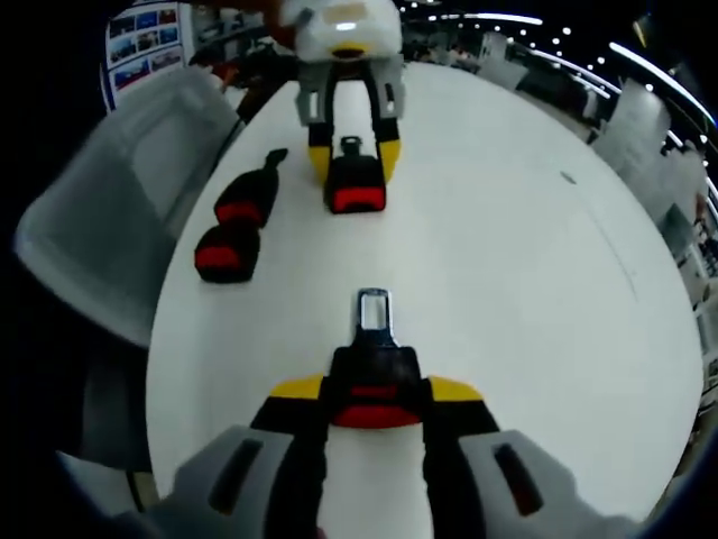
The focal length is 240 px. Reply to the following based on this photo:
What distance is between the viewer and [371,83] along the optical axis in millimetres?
159

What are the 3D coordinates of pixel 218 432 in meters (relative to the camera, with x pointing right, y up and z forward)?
(-0.097, -0.103, 0.105)

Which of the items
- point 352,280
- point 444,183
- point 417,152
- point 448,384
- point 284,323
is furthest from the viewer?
point 417,152

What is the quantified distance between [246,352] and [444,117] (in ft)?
1.673

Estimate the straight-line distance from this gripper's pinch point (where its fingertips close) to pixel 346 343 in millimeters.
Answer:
32

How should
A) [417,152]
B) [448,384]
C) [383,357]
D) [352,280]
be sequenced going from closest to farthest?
[448,384], [383,357], [352,280], [417,152]

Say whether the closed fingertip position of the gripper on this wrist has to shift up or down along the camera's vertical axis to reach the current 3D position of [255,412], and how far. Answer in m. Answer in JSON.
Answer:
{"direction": "down", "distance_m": 0.024}

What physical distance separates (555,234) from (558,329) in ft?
0.429

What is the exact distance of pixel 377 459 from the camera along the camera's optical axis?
0.106m

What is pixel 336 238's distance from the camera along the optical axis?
0.193 m

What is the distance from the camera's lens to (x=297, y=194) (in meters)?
0.225

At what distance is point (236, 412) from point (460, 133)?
0.480 metres

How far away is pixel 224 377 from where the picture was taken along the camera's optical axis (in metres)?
0.127

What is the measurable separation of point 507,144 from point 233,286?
1.613 feet

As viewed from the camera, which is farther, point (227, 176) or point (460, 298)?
point (227, 176)

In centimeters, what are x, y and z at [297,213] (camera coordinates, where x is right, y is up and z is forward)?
(-6.4, 5.6, 21.0)

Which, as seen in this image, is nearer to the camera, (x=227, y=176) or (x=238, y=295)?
(x=238, y=295)

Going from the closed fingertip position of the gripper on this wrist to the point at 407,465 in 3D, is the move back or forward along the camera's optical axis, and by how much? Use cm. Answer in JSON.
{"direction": "back", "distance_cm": 2.2}

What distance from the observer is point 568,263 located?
0.190m

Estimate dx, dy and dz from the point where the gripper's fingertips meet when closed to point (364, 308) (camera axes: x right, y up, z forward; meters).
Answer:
(-0.006, 0.039, 0.030)

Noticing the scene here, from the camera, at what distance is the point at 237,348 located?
14.0 centimetres

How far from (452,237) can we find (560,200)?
23.9cm

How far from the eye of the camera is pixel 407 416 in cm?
10.4

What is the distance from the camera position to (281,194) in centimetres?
22.6

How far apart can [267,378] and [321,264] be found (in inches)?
3.65

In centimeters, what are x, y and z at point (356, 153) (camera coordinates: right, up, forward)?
(-1.2, 14.4, 25.7)
